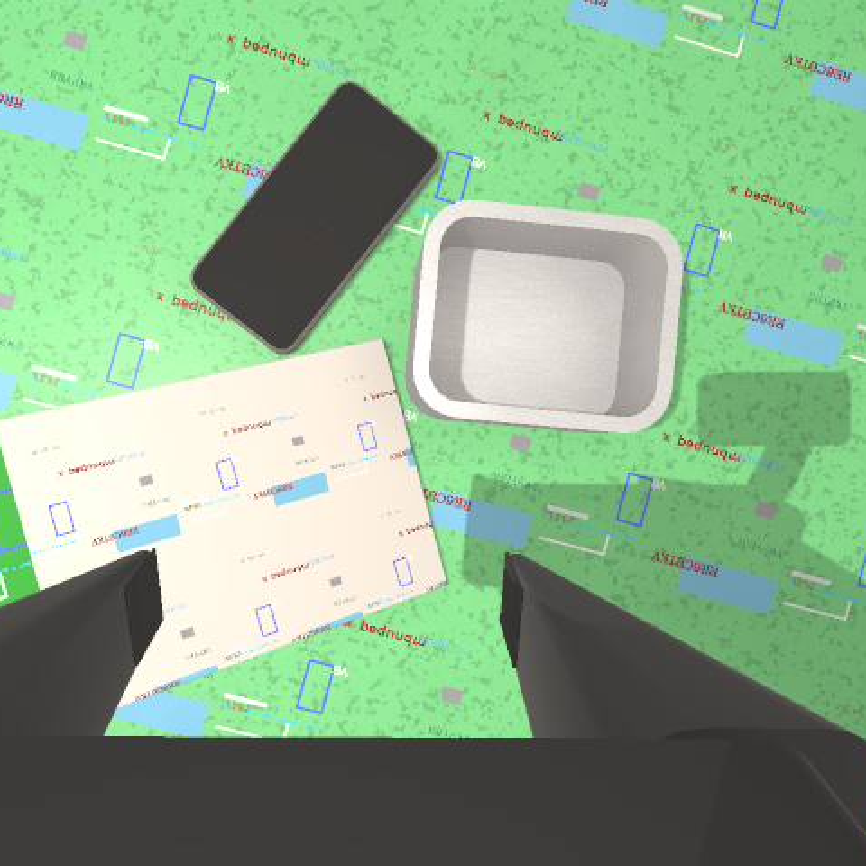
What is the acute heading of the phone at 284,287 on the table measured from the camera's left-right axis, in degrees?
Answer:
About 52 degrees
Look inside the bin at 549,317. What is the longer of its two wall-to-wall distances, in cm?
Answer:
About 11.2 centimetres
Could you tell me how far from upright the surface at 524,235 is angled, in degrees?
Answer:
About 0 degrees
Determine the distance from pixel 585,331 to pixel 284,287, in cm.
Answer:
About 17.1 centimetres
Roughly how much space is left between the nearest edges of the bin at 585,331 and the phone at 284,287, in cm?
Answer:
About 2.2 centimetres
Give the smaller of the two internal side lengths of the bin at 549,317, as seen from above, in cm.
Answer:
About 9.0 centimetres
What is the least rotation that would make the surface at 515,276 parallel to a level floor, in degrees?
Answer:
About 0 degrees
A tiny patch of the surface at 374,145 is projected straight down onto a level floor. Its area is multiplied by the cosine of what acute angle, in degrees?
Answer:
About 0 degrees
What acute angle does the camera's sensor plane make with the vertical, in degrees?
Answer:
About 84 degrees
